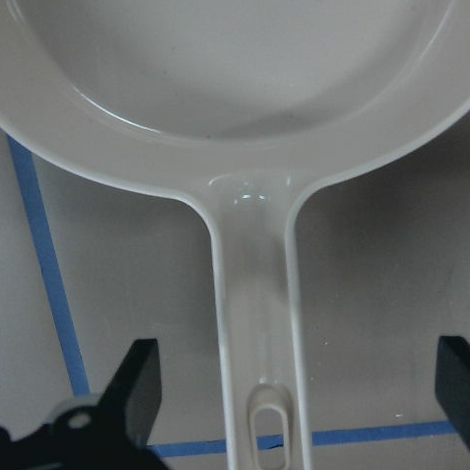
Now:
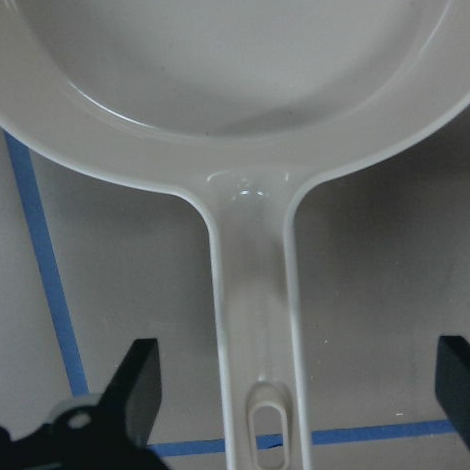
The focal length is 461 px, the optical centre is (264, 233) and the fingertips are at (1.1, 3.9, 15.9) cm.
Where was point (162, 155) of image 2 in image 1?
[165, 159]
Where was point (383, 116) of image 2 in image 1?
[386, 122]
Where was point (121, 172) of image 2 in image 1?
[123, 177]
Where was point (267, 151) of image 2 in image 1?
[270, 155]
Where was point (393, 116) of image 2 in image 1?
[396, 123]
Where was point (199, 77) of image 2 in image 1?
[201, 82]
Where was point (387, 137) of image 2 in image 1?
[390, 144]
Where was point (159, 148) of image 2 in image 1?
[161, 152]
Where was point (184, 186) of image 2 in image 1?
[186, 190]
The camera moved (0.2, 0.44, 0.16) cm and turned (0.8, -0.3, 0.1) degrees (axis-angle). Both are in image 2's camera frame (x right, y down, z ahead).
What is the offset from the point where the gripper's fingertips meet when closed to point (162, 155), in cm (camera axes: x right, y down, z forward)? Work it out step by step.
Same point in image 1: (165, 159)
Lens distortion: small
Without the rotation = (165, 159) rotated by (-0.8, 0.3, -0.1) degrees = (168, 166)
Shift in y = 166 - 155 = 11 px
Pixels from centre = 166 - 233 = -67 px
Depth = (focal length * move down - pixels from centre * move ahead) / shift = (461 * 0.44 - (-67) * 0.16) / 11 = (202.84 - (-10.72)) / 11 = 213.56 / 11 = 19.4 cm
Right of the camera = (x - centre x) * depth / focal length = (162 - 264) * 19.4 / 461 = -4.3 cm
Down from the camera = (y - centre y) * depth / focal length = (155 - 233) * 19.4 / 461 = -3.3 cm
Offset = (right, down, depth) - fingertips = (-4.3, -3.3, 19.4) - (1.1, 3.9, 15.9) = (-5.4, -7.2, 3.5) cm
Would closing now pinch that exact spot? no
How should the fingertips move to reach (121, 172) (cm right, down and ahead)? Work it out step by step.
Same point in image 1: (123, 177)
Lens distortion: small, but the point shifts too little to triangulate reliably
Estimated depth: about 17.9 cm
Right of the camera = (x - centre x) * depth / focal length = (121 - 264) * 17.9 / 461 = -5.6 cm
Down from the camera = (y - centre y) * depth / focal length = (172 - 233) * 17.9 / 461 = -2.4 cm
Offset = (right, down, depth) - fingertips = (-5.6, -2.4, 17.9) - (1.1, 3.9, 15.9) = (-6.7, -6.3, 2.0) cm
Would closing now pinch that exact spot? no
